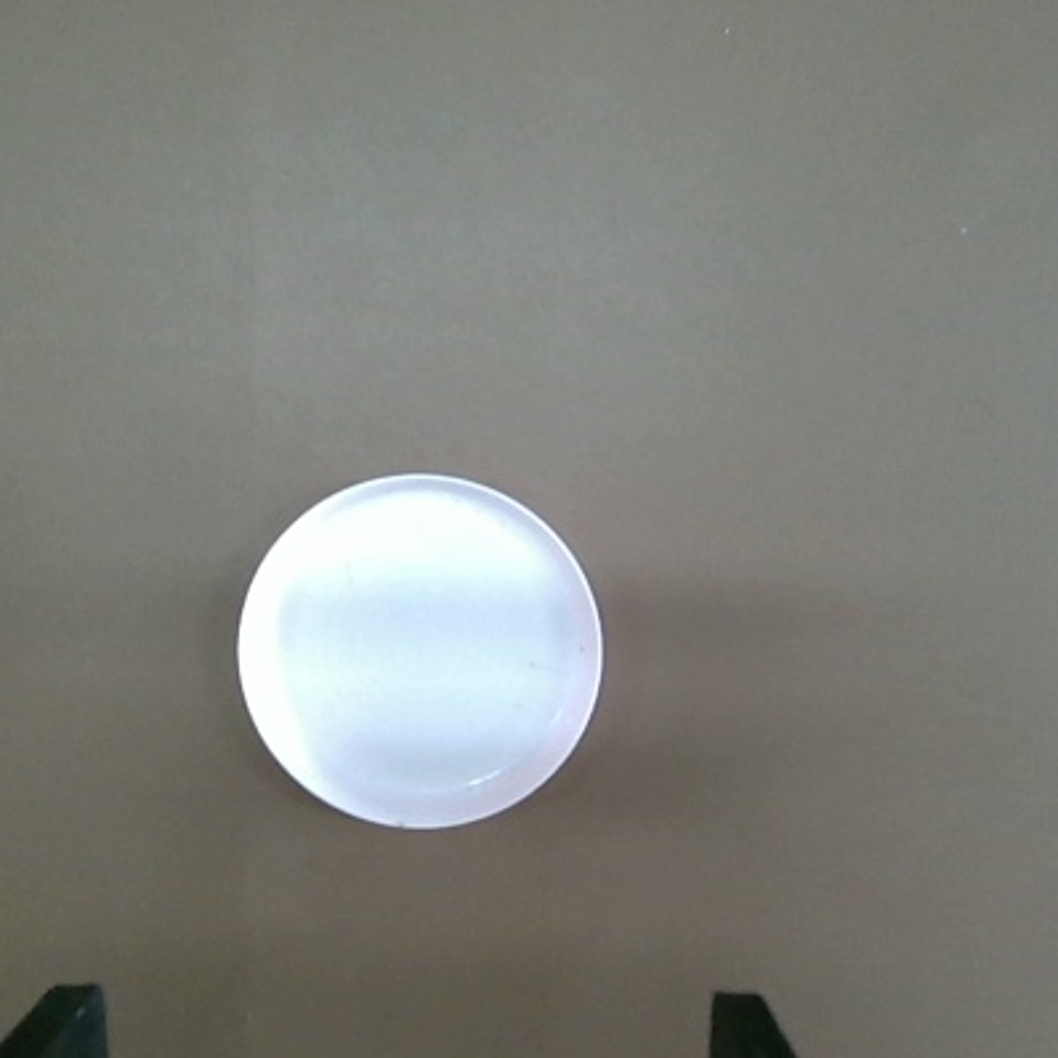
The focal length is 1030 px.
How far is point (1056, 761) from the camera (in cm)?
56.6
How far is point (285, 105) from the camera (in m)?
0.49
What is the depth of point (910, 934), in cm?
58.6
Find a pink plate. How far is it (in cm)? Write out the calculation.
Position in the image: (423, 652)
Edge pixels: (237, 651), (602, 651)
Size in pixels = 602 - 237 = 365 px
True size ≈ 18.7 cm
Depth = focal length * true size / size in pixels = 1030 * 18.7 / 365 = 52.8 cm
